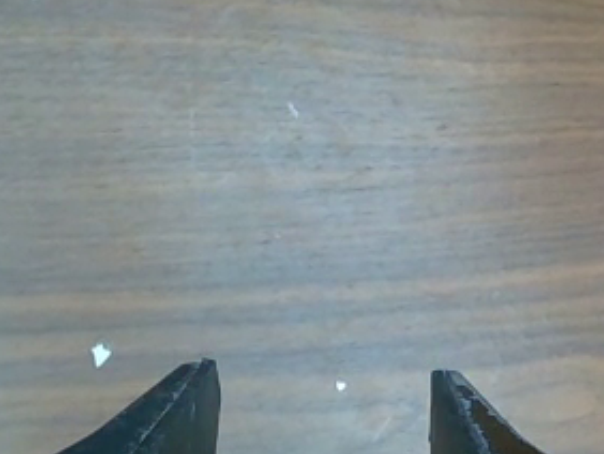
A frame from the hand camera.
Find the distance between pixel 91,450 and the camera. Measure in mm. Approx. 102mm.
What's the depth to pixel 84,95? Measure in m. Approx. 0.29m.
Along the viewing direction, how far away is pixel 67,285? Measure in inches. Approx. 11in.
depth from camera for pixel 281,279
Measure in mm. Approx. 307mm.
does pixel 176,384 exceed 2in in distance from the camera Yes.
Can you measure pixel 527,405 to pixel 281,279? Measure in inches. Approx. 5in.
